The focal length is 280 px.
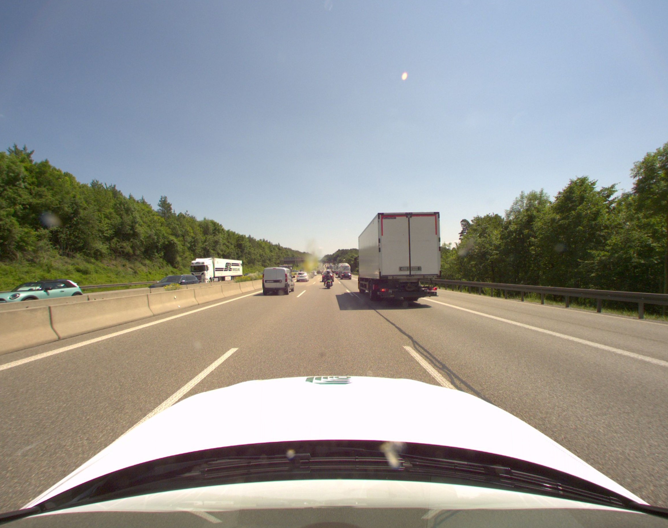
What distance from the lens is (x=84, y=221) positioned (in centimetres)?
4012

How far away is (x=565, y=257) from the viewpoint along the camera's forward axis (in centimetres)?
1912

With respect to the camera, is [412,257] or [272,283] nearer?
[412,257]

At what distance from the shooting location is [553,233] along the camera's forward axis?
19.4 metres

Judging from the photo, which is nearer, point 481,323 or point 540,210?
point 481,323

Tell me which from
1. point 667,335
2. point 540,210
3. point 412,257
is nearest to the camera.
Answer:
point 667,335

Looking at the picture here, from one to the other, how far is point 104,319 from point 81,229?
43.9 m

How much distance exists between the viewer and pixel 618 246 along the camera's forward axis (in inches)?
654

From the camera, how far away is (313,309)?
1115 centimetres

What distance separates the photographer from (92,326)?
725 cm

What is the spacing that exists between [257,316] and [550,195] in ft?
90.3

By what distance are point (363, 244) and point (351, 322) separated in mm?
8844

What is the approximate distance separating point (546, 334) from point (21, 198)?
1902 inches

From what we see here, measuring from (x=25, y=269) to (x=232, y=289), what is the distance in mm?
30118

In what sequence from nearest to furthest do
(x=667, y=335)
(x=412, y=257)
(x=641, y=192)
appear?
1. (x=667, y=335)
2. (x=412, y=257)
3. (x=641, y=192)

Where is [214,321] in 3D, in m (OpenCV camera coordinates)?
(-3.80, 1.80, 8.66)

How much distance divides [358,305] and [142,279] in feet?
156

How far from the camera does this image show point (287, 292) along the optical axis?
18.4m

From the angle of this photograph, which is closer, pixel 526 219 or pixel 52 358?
pixel 52 358

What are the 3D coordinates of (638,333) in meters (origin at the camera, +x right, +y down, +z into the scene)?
(6.95, 1.57, 6.58)

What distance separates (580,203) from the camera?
19.3m

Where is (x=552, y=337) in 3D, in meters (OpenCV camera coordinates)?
(4.77, 1.59, 6.24)

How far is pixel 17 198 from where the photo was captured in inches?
1191
